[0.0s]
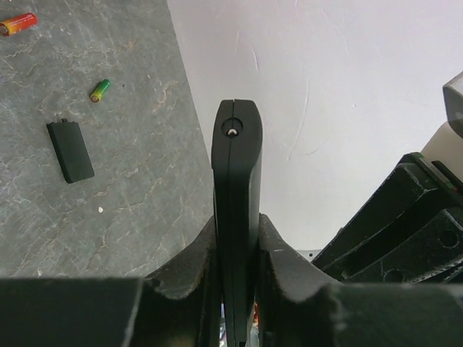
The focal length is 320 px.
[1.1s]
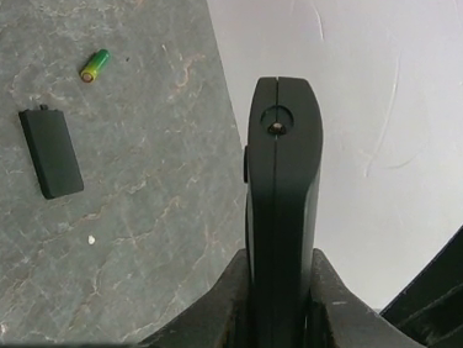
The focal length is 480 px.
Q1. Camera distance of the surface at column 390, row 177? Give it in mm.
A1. Looks like 777 millimeters.

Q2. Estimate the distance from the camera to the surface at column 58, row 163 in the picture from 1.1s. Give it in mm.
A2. The depth is 329 millimeters.

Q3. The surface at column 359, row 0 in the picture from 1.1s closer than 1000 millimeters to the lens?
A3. yep

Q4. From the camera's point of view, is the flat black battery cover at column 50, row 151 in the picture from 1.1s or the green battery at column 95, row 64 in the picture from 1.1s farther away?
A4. The green battery, it's more distant.

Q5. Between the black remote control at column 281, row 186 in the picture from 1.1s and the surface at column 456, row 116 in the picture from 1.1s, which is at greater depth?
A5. The surface at column 456, row 116 in the picture from 1.1s.

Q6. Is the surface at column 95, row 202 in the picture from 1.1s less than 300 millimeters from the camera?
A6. nope

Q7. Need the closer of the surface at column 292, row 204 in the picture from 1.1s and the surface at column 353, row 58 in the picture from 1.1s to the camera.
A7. The surface at column 292, row 204 in the picture from 1.1s.

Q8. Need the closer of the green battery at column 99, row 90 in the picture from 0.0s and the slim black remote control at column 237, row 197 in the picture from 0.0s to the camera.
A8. That's the slim black remote control.

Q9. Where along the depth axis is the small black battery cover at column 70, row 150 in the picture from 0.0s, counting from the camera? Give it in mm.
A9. I'd estimate 307 millimeters.

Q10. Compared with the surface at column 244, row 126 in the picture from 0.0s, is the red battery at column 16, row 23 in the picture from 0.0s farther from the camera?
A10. yep

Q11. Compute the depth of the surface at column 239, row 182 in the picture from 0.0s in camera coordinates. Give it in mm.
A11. Roughly 82 millimeters from the viewpoint.

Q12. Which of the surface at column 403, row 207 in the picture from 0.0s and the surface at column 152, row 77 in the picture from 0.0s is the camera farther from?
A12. The surface at column 152, row 77 in the picture from 0.0s is deeper.

